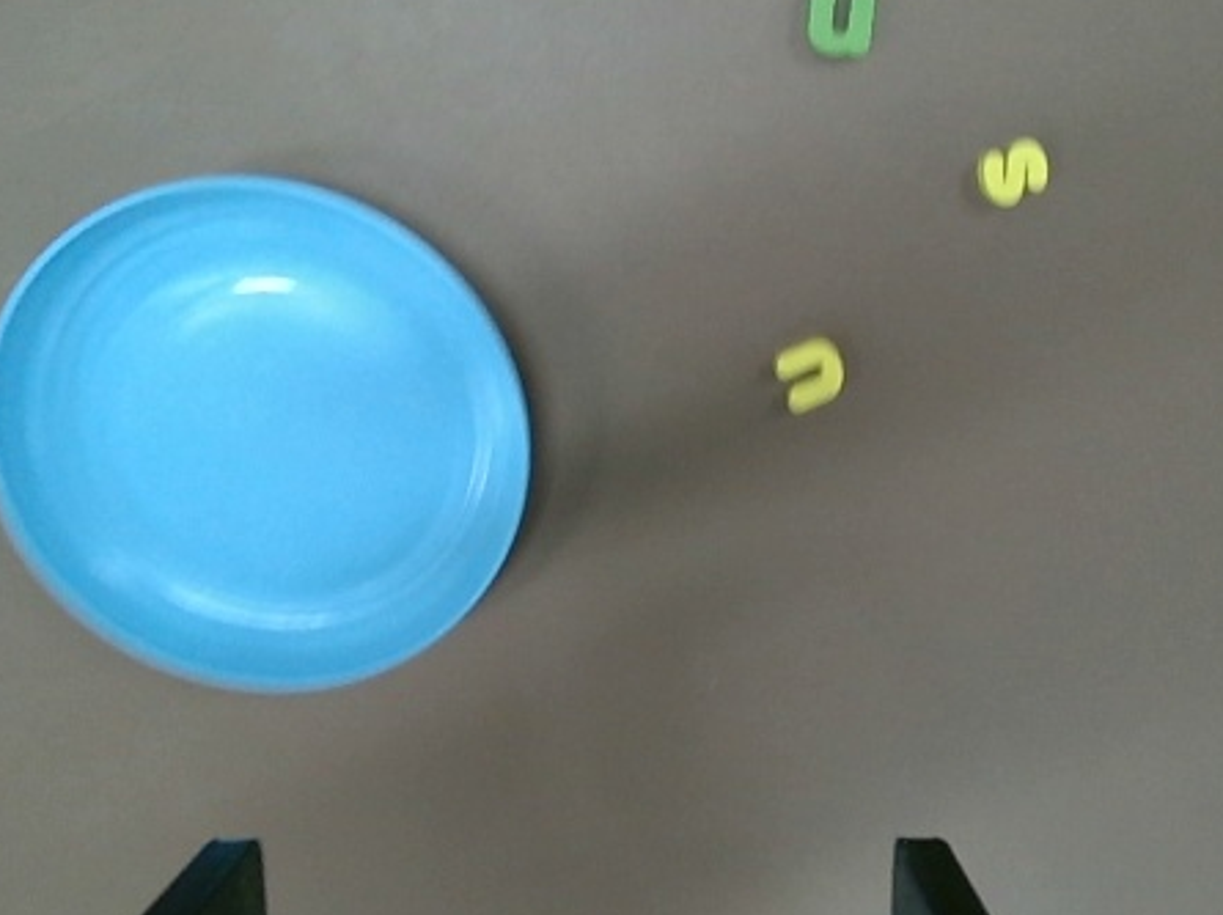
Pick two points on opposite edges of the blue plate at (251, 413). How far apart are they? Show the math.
Actual size ≈ 19.8 cm
Edge pixels: (254, 177), (254, 688)
Apparent size = 688 − 177 = 511 px
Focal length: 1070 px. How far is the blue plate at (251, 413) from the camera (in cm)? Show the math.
Distance from the camera = focal length × actual size ÷ apparent size = 1070 × 19.8 ÷ 511 = 41.5 cm
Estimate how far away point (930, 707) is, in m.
0.475
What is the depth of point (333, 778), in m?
0.462
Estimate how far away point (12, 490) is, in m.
0.391
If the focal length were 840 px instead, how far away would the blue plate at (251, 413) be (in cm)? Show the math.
Distance from the camera = focal length × actual size ÷ apparent size = 840 × 19.8 ÷ 511 = 32.5 cm
